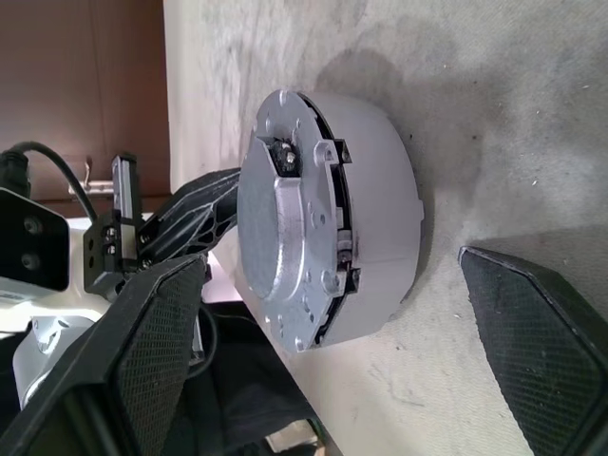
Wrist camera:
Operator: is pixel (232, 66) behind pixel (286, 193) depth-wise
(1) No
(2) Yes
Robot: (2) Yes
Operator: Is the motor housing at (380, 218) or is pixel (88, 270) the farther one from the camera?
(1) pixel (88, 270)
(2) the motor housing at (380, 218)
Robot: (1) pixel (88, 270)
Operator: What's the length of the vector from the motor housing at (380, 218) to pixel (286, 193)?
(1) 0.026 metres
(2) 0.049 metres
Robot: (1) 0.026 metres
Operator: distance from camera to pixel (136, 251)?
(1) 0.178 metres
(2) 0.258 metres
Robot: (1) 0.178 metres
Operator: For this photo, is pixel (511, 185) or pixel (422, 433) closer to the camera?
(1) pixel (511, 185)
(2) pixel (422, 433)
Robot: (1) pixel (511, 185)
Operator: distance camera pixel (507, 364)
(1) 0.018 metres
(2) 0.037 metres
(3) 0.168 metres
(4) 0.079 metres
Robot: (4) 0.079 metres
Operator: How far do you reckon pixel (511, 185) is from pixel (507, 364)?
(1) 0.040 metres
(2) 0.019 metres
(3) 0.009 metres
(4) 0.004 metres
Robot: (1) 0.040 metres
